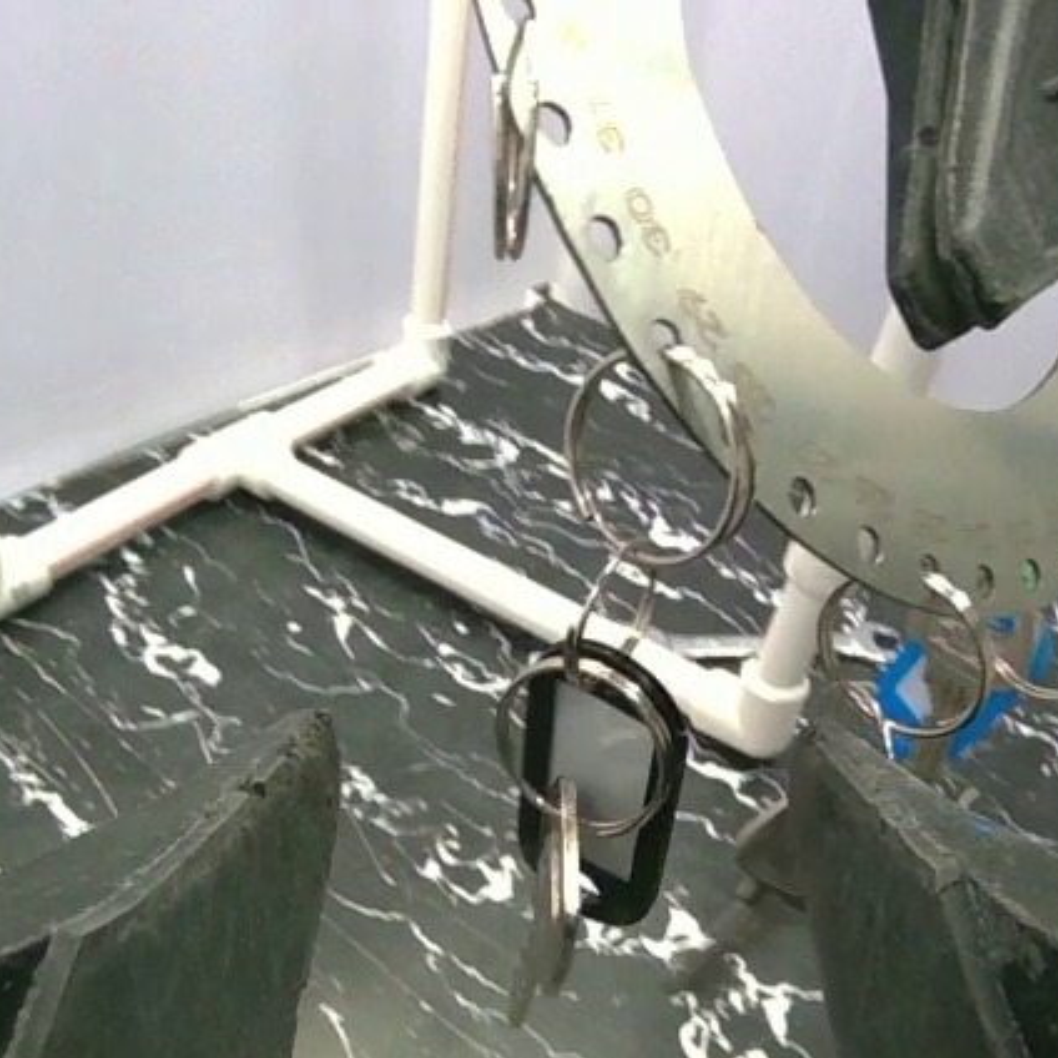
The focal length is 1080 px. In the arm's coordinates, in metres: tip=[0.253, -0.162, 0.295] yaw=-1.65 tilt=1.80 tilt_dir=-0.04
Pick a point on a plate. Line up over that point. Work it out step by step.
Plate: pixel (839, 375)
Where the gripper would land: (559, 737)
Gap right in the picture ≈ 0.023 m
Gap up in the picture ≈ 0.003 m
Picture right, in the arm's axes = (cos(yaw), sin(yaw)) = (cos(-1.65), sin(-1.65)) = (-0.079, -0.997)
Picture up, in the arm's axes = (-sin(yaw), cos(yaw)) = (0.997, -0.079)
Move = gap right × picture right + gap up × picture up = 0.023 × (-0.079, -0.997) + 0.003 × (0.997, -0.079) = (0.001, -0.023) m
Goal = tip + move = (0.253, -0.162) + (0.001, -0.023) = (0.254, -0.185) m
Distance to move = √(0.001² + (-0.023)²) = 0.023 m
Lined up to begin with (within 0.02 m)? 0.023 ≥ 0.02, so no
